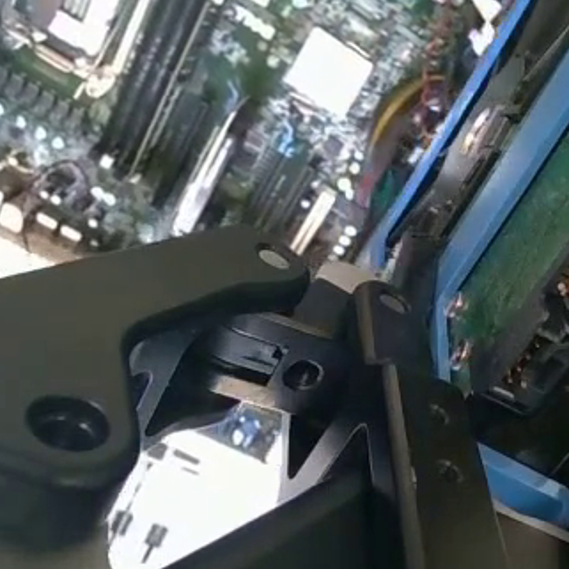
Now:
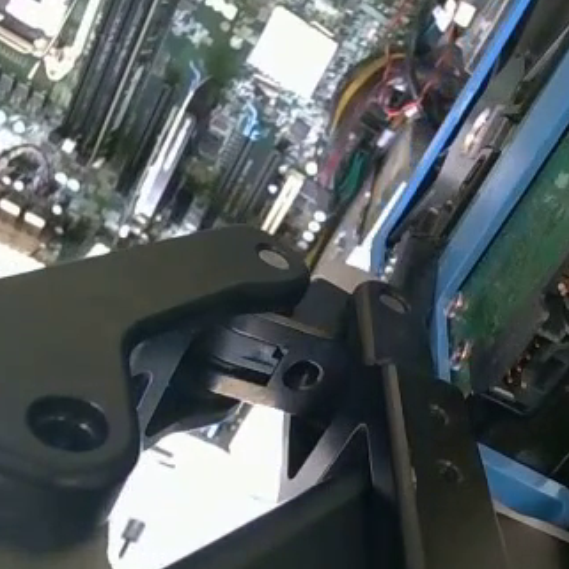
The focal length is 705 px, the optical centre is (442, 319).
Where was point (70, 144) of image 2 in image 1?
[107, 160]
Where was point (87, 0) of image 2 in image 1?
[129, 21]
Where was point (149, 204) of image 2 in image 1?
[188, 221]
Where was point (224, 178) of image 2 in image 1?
[257, 193]
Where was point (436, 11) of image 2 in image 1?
[473, 35]
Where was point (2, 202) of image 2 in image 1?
[39, 216]
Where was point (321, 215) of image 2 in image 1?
[352, 230]
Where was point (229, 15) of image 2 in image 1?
[267, 35]
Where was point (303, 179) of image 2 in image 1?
[336, 195]
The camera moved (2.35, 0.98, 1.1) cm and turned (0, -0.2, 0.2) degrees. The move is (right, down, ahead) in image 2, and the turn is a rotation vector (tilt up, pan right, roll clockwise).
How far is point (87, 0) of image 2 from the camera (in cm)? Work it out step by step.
Same point in image 1: (129, 21)
Lens distortion: small
Without the rotation = (129, 21) rotated by (0, 0.2, -0.2) degrees = (131, 23)
Disparity in x = 131 − 87 = 44 px
Pixels from centre = 131 − 442 = -311 px
Depth = (focal length × move right − pixels from centre × move ahead) / disparity = (705 × 2.35 − (-311) × 1.1) / 44 = (1656.75 − (-342.1)) / 44 = 1998.85 / 44 = 45.4 cm
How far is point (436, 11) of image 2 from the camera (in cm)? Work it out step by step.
Same point in image 1: (473, 35)
Lens distortion: small
Without the rotation = (473, 35) rotated by (0, 0.2, -0.2) degrees = (474, 35)
Disparity in x = 474 − 436 = 38 px
Pixels from centre = 474 − 442 = 32 px
Depth = (focal length × move right − pixels from centre × move ahead) / disparity = (705 × 2.35 − 32 × 1.1) / 38 = (1656.75 − 35.2) / 38 = 1621.55 / 38 = 42.7 cm
